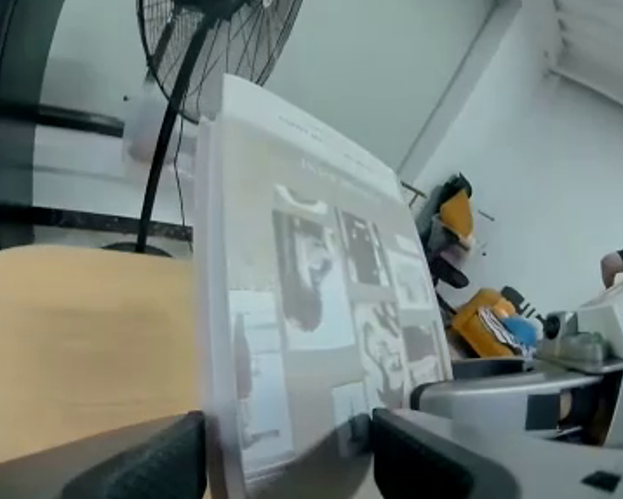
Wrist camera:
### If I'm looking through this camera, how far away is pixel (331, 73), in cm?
129.9

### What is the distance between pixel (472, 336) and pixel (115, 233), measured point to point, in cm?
225.8

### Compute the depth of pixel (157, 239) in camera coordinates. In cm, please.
114.6

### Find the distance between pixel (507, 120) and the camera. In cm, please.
189.1

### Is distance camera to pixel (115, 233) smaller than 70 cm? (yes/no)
No.

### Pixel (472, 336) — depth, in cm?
167.7

